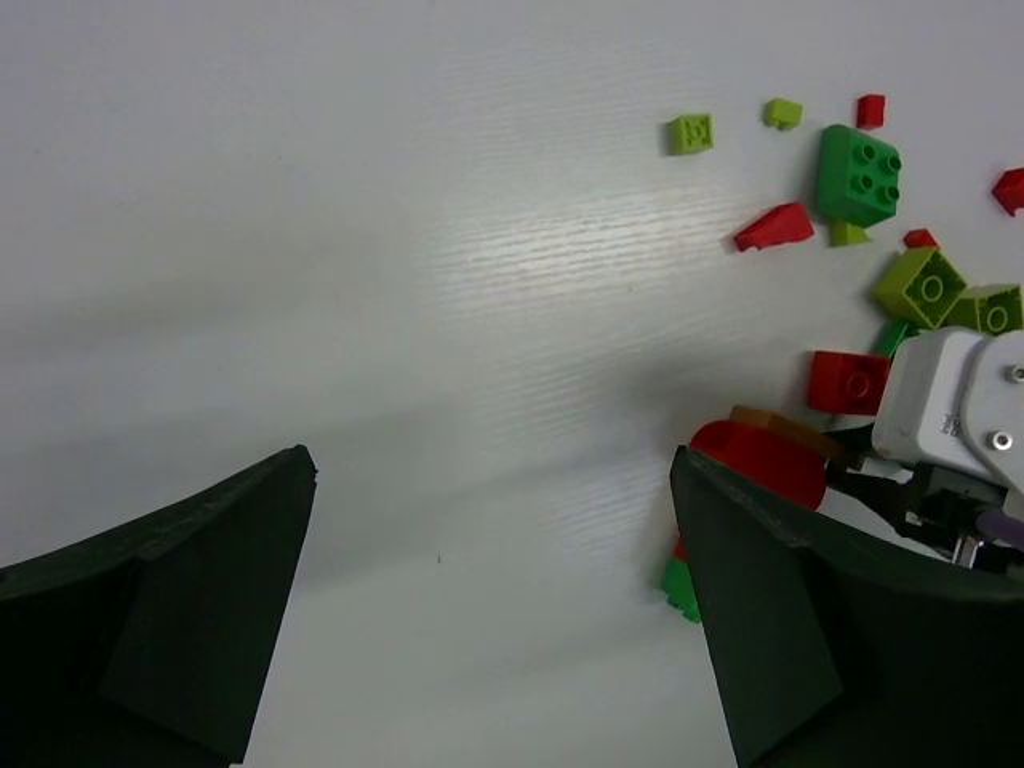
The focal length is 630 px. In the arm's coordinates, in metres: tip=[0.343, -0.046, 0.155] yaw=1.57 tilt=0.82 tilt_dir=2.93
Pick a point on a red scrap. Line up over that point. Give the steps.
Red scrap: pixel (788, 223)
Where the gripper would land: (432, 403)
Gap right in the image ≈ 0.175 m
Gap up in the image ≈ 0.085 m
Image right, in the arm's axes = (cos(yaw), sin(yaw)) = (cos(1.57), sin(1.57)) = (0.001, 1.000)
Image up, in the arm's axes = (-sin(yaw), cos(yaw)) = (-1.000, 0.001)
Move = gap right × image right + gap up × image up = 0.175 × (0.001, 1.000) + 0.085 × (-1.000, 0.001) = (-0.085, 0.175) m
New position = tip + move = (0.343, -0.046) + (-0.085, 0.175) = (0.258, 0.129) m
Length of the move = √((-0.085)² + 0.175²) = 0.195 m
Lined up already (within 0.02 m)? 0.195 ≥ 0.02, so no
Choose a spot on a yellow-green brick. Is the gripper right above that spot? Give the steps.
Yellow-green brick: pixel (919, 288)
Where the gripper would land: (432, 403)
Gap right in the image ≈ 0.254 m
Gap up in the image ≈ 0.054 m
Image right, in the arm's axes = (cos(yaw), sin(yaw)) = (cos(1.57), sin(1.57)) = (0.001, 1.000)
Image up, in the arm's axes = (-sin(yaw), cos(yaw)) = (-1.000, 0.001)
Move = gap right × image right + gap up × image up = 0.254 × (0.001, 1.000) + 0.054 × (-1.000, 0.001) = (-0.054, 0.254) m
New position = tip + move = (0.343, -0.046) + (-0.054, 0.254) = (0.289, 0.208) m
Length of the move = √((-0.054)² + 0.254²) = 0.260 m
Lined up (within 0.02 m)? 0.260 ≥ 0.02, so no
